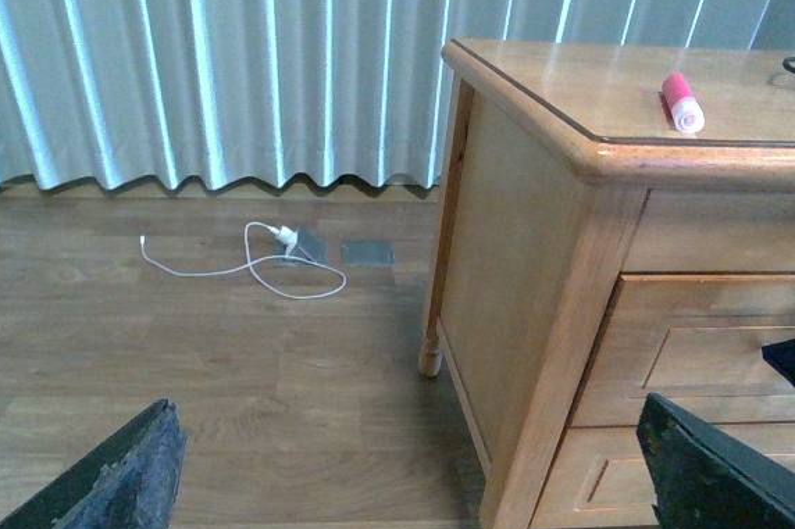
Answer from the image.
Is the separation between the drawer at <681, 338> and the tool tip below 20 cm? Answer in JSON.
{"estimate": false}
